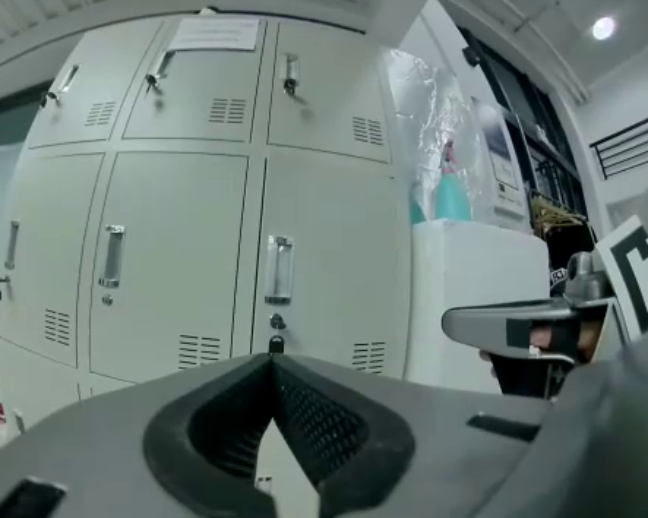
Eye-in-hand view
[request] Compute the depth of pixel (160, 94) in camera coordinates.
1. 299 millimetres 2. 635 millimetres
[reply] 1
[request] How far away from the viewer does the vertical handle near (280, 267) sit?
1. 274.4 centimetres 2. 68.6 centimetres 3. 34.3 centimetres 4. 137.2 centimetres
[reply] 3
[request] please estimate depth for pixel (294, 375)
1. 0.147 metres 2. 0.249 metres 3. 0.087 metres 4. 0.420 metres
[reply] 3
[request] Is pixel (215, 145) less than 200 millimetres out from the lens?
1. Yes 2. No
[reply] 2
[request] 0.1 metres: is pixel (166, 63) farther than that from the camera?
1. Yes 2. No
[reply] 1
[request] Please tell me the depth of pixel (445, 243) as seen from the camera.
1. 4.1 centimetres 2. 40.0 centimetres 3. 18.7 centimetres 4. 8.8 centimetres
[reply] 2
